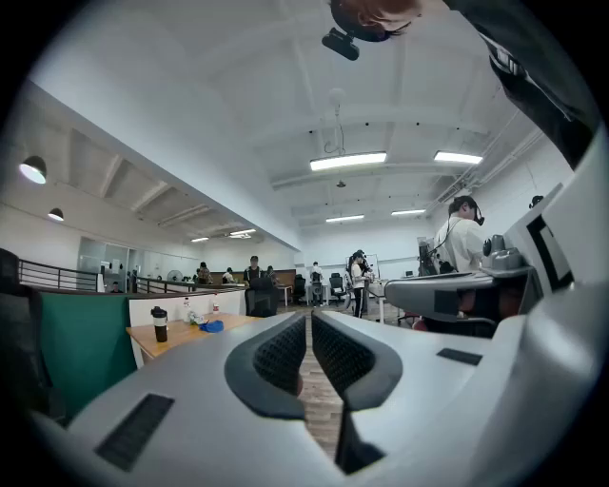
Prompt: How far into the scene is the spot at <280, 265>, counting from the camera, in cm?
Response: 554.6

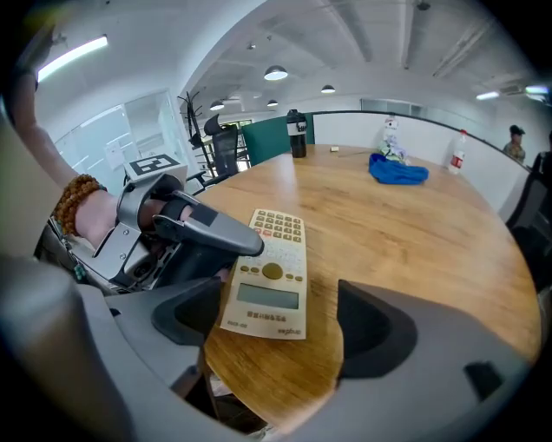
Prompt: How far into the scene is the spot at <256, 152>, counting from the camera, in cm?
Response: 112.5

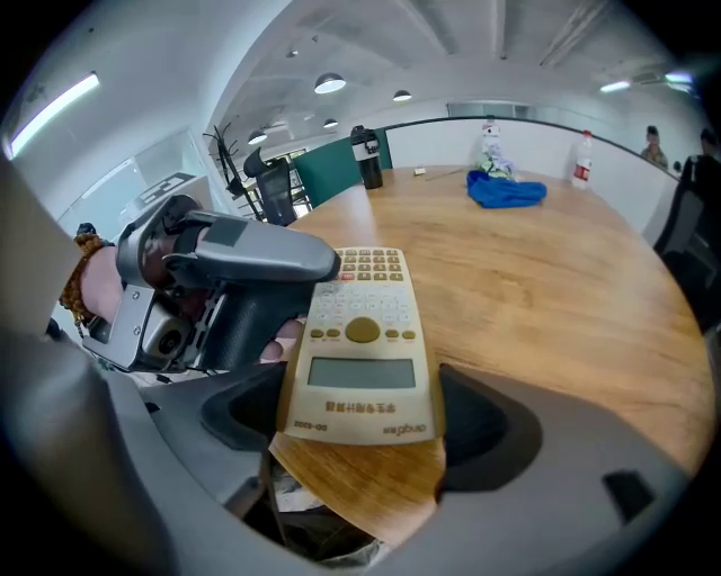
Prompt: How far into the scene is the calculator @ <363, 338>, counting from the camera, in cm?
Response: 8.8

